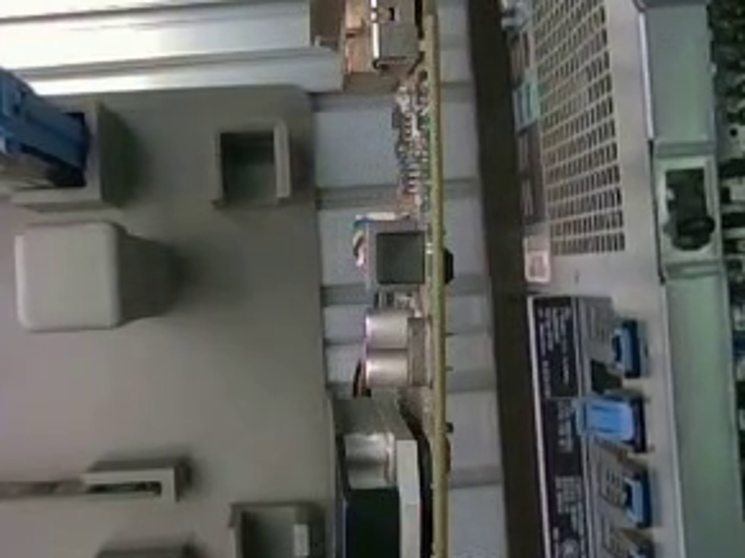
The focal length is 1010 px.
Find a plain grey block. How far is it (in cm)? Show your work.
Location: (88, 275)
Endpoints: (90, 224), (97, 329)
Apparent span = sqrt((97 - 90)^2 + (329 - 224)^2) = 105 px
Physical span: about 2.8 cm
Depth = focal length * physical span / apparent span = 1010 * 2.8 / 105 = 26.9 cm
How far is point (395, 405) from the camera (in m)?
0.160
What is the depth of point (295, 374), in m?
0.411
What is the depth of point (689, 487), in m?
0.248
